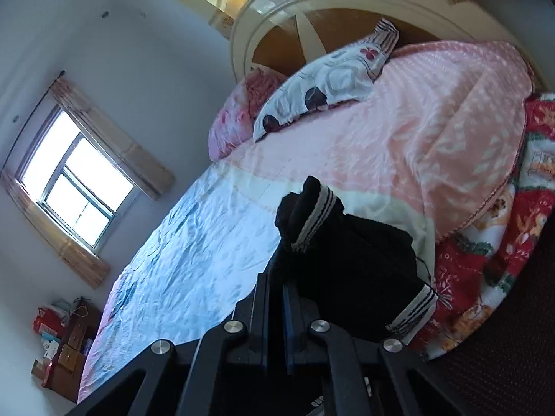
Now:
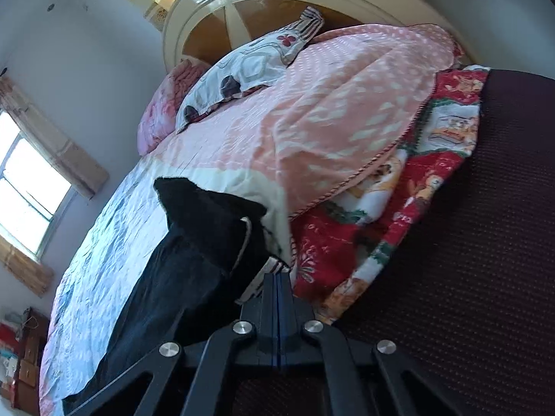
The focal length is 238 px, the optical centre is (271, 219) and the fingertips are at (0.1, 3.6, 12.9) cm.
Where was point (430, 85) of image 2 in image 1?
[522, 117]
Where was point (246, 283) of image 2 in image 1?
[400, 309]
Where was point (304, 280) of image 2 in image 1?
[444, 307]
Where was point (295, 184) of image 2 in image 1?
[438, 216]
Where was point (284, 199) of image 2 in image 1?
[433, 230]
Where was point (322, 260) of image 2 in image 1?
[455, 288]
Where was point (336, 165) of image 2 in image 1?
[464, 198]
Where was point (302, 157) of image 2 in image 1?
[442, 190]
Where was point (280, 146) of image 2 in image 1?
[424, 177]
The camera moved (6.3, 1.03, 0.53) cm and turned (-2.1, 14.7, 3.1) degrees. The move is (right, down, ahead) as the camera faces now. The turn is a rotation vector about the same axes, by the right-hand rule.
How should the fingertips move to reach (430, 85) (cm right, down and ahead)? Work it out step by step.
Same point in image 1: (522, 117)
Lens distortion: too large to triangulate
Depth by eye ~ 18.4 cm
Right of the camera ~ 17.4 cm
Down from the camera ~ -14.6 cm
From the fingertips = (right, down, depth) - fingertips = (17.4, -14.6, 18.4) - (0.1, 3.6, 12.9) = (17.3, -18.2, 5.5) cm
Between the fingers? no
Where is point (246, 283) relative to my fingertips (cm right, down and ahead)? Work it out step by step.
Same point in image 1: (400, 309)
Lens distortion: too large to triangulate
Depth by eye ~ 13.5 cm
Right of the camera = (x - centre x) * depth / focal length = (246 - 271) * 13.5 / 238 = -1.4 cm
Down from the camera = (y - centre y) * depth / focal length = (283 - 219) * 13.5 / 238 = 3.6 cm
From the fingertips = (right, down, depth) - fingertips = (-1.4, 3.6, 13.5) - (0.1, 3.6, 12.9) = (-1.5, 0.0, 0.6) cm
Between the fingers? maybe
